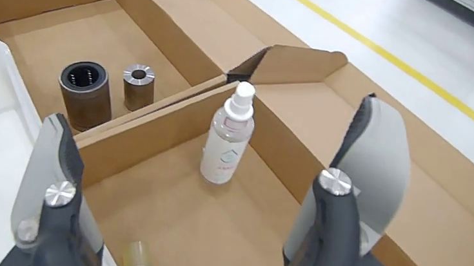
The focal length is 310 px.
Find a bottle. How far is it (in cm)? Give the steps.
Location: (233, 123)
Edges: (210, 126), (249, 139)
Size in the image = sqrt((249 - 210)^2 + (139 - 126)^2) = 41 px
Actual size: about 3.9 cm
Distance from the camera = focal length * actual size / size in the image = 310 * 3.9 / 41 = 29.5 cm
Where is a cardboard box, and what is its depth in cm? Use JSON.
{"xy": [465, 250], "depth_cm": 31.2}
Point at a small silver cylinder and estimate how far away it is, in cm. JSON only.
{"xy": [138, 78], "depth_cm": 39.6}
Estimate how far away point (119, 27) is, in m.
0.517
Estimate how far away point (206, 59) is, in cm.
40.6
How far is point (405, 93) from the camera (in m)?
1.553
